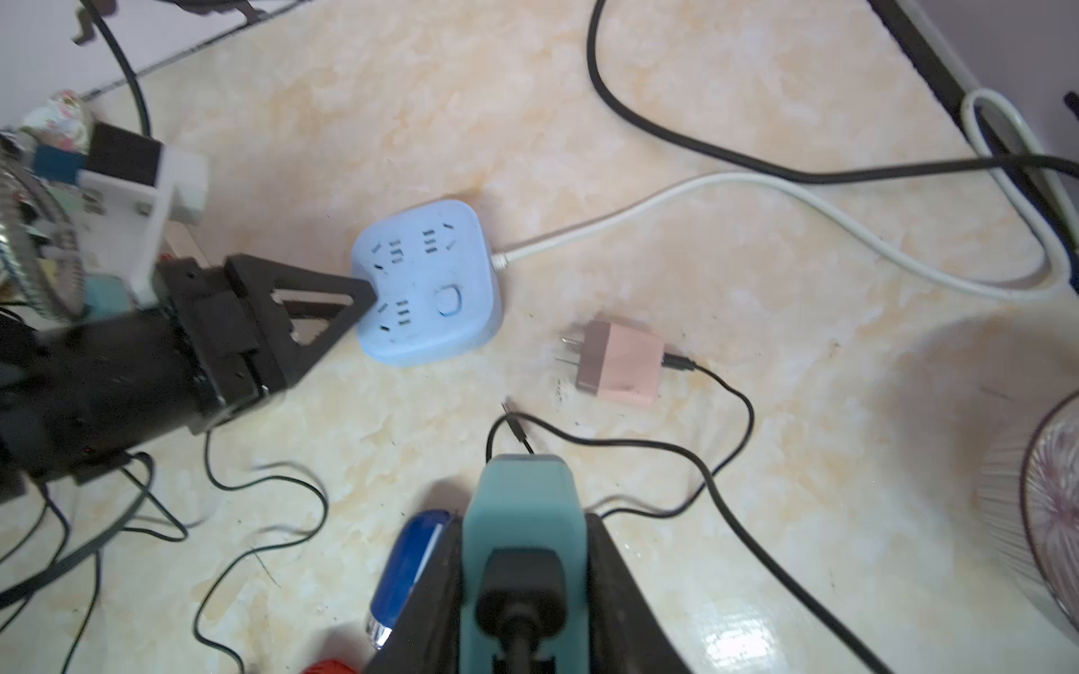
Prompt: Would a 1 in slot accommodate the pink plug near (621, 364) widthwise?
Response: no

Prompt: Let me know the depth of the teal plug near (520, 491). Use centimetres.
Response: 8.4

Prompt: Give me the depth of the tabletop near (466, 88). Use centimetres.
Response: 33.0

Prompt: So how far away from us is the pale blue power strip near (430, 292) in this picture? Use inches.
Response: 9.9

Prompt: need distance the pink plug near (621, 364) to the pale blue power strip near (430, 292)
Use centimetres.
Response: 13.1

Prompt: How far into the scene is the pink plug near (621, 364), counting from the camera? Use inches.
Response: 8.7

